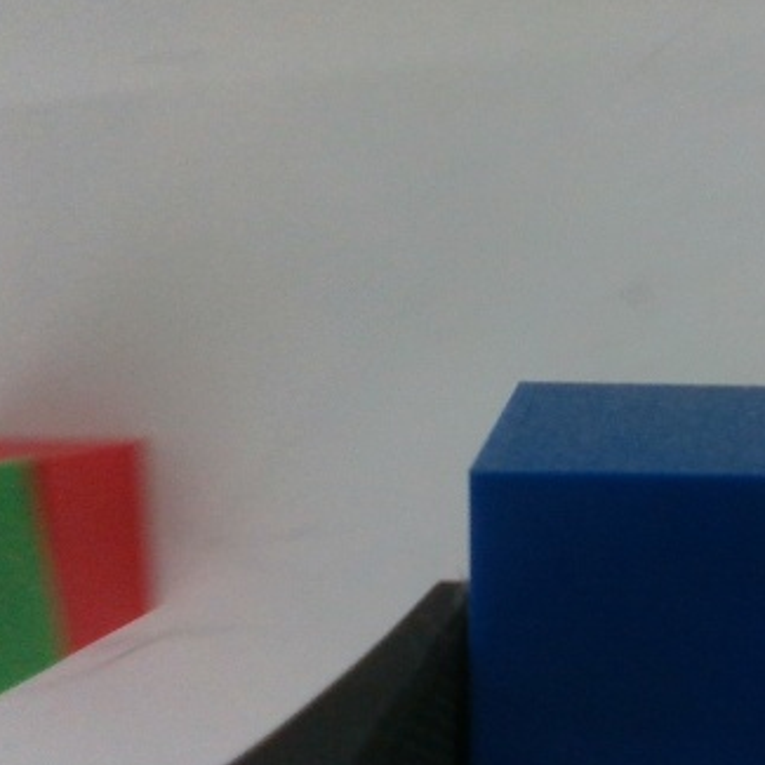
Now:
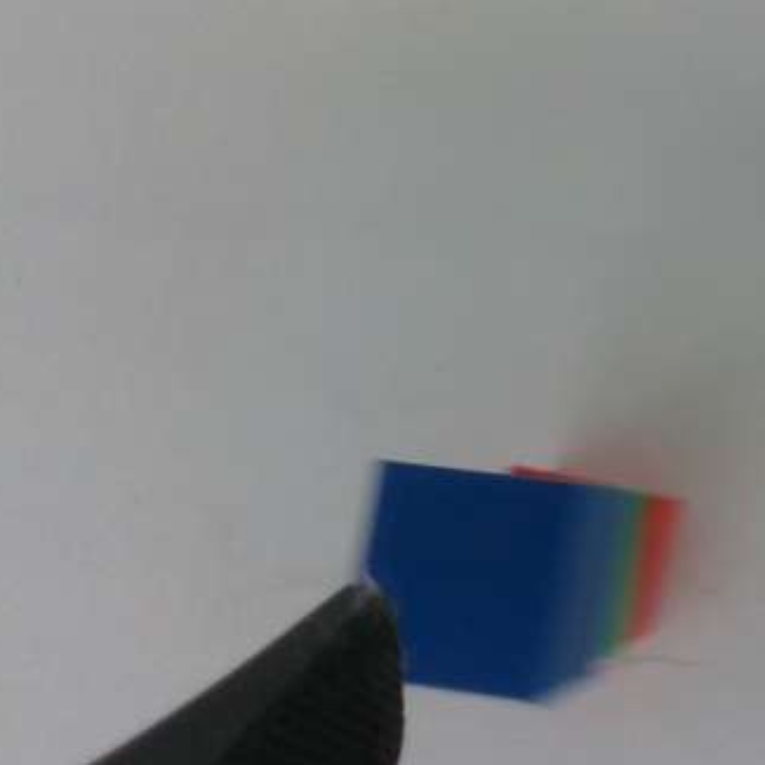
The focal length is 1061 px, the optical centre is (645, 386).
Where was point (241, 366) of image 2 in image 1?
out of view
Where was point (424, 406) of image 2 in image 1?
out of view
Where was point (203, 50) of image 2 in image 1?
out of view
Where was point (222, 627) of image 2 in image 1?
out of view
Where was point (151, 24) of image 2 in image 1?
out of view
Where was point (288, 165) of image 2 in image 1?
out of view
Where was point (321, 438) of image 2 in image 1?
out of view
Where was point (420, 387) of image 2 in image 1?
out of view
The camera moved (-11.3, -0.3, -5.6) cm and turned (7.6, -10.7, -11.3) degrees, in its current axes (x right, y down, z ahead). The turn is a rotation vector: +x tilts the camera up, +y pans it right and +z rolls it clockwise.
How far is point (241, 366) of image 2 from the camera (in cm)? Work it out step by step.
Match in image 1: out of view, so can't triangulate
Estimated depth ≈ 40.9 cm
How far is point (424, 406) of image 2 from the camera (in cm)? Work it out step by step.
Match in image 1: out of view, so can't triangulate
Estimated depth ≈ 39.6 cm
